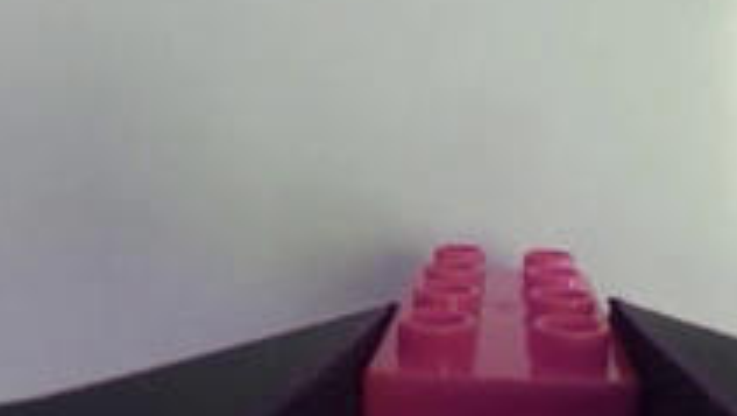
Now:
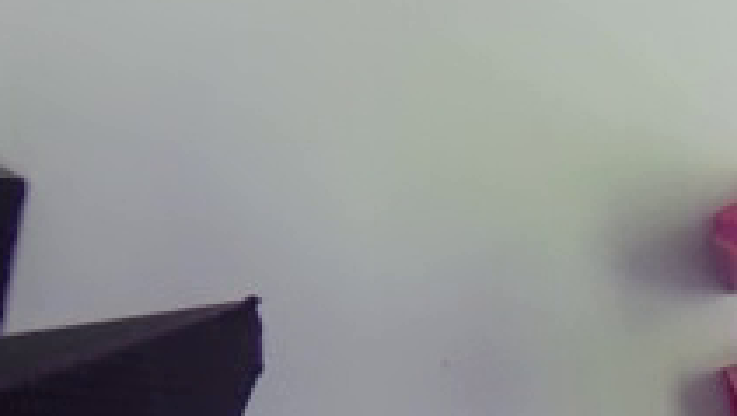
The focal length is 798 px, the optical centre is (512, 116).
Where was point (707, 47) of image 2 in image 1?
[517, 27]
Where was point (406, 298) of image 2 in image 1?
[145, 341]
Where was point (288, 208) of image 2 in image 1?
[9, 224]
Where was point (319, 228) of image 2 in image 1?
[43, 251]
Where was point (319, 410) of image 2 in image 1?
out of view
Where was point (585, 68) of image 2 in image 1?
[359, 52]
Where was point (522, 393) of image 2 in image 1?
out of view
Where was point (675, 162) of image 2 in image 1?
[473, 176]
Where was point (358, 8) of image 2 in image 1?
out of view
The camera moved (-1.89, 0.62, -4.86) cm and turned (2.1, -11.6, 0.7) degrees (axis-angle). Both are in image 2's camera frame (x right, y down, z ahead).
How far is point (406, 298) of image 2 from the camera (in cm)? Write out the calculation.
Match in image 1: (145, 341)
Lens distortion: too large to triangulate
Depth ≈ 22.6 cm
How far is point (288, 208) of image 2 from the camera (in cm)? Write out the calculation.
Match in image 1: (9, 224)
Lens distortion: too large to triangulate
Depth ≈ 23.4 cm
